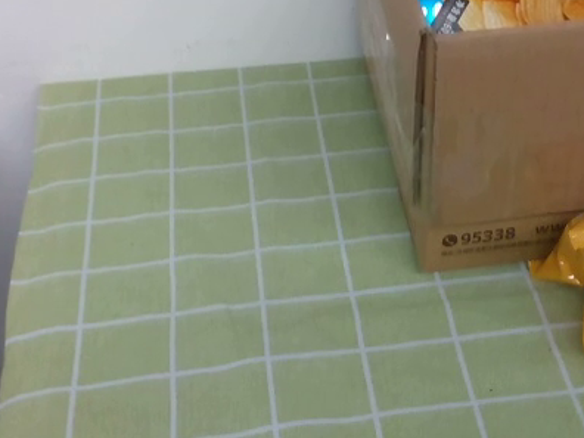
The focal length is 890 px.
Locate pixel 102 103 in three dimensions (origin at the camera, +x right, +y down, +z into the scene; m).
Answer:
(-0.130, -0.079, 0.630)

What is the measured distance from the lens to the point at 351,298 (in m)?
0.481

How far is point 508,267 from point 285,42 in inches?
9.77

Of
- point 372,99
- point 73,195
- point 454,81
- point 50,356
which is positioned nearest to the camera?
point 454,81

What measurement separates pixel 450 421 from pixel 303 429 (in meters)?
0.071

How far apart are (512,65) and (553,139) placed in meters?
0.052

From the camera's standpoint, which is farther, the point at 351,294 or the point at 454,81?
the point at 351,294

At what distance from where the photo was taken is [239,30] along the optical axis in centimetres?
63.2

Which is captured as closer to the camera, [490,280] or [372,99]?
[490,280]

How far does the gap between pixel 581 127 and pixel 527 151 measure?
27 mm

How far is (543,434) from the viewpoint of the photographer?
40.9cm

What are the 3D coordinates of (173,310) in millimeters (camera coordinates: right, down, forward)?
(-64, 49, 483)

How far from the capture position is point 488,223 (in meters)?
0.459

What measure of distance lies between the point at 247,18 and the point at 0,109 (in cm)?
18.9

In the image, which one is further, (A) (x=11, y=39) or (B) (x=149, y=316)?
(A) (x=11, y=39)

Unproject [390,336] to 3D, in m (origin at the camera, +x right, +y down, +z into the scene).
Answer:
(0.051, 0.062, 0.459)

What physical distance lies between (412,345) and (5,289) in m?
0.440

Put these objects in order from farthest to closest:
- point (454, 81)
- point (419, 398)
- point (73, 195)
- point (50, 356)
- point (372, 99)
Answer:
point (372, 99) → point (73, 195) → point (50, 356) → point (419, 398) → point (454, 81)

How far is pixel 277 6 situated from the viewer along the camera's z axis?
62.2 centimetres

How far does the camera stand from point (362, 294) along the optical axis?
0.483 meters

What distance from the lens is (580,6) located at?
0.538 metres

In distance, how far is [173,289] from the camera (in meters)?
0.494

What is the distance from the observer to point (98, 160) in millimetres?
585
